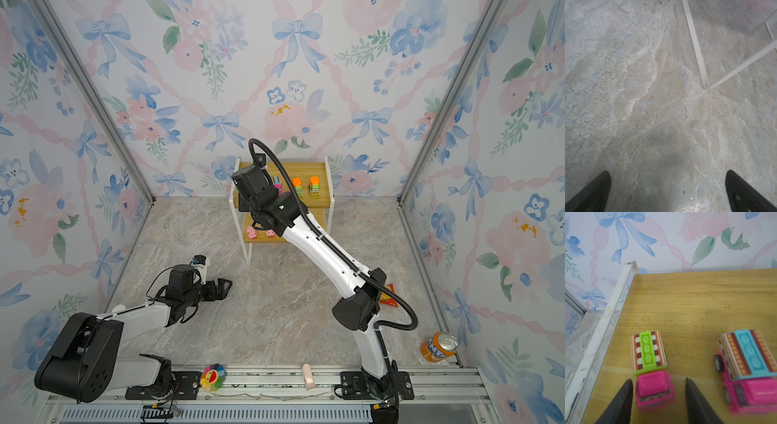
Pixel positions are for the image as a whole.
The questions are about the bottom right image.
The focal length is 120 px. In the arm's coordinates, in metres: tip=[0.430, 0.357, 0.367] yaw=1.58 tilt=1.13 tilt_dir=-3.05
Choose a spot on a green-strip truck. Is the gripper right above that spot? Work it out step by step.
Green-strip truck: at (652, 384)
Where the gripper would land: (657, 385)
Gap right in the picture ≈ -0.001 m
Gap up in the picture ≈ -0.002 m
Picture right, in the arm's axes = (cos(yaw), sin(yaw)) = (cos(1.58), sin(1.58)) = (-0.009, 1.000)
Picture up, in the arm's axes = (-sin(yaw), cos(yaw)) = (-1.000, -0.009)
Move = gap right × picture right + gap up × picture up = -0.001 × (-0.009, 1.000) + (-0.002) × (-1.000, -0.009) = (0.002, -0.001) m
Target = tip + move = (0.430, 0.357) + (0.002, -0.001) = (0.432, 0.356) m
Distance to move = √(0.002² + (-0.001)²) = 0.002 m
Lined up (within 0.02 m)? 0.002 < 0.02, so yes
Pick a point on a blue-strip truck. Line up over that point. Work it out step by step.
Blue-strip truck: at (755, 390)
Where the gripper would land: (657, 385)
Gap right in the picture ≈ 0.061 m
Gap up in the picture ≈ -0.007 m
Picture right, in the arm's axes = (cos(yaw), sin(yaw)) = (cos(1.58), sin(1.58)) = (-0.009, 1.000)
Picture up, in the arm's axes = (-sin(yaw), cos(yaw)) = (-1.000, -0.009)
Move = gap right × picture right + gap up × picture up = 0.061 × (-0.009, 1.000) + (-0.007) × (-1.000, -0.009) = (0.006, 0.061) m
Target = tip + move = (0.430, 0.357) + (0.006, 0.061) = (0.436, 0.418) m
Distance to move = √(0.006² + 0.061²) = 0.061 m
Already lined up (within 0.02 m)? 0.061 ≥ 0.02, so no
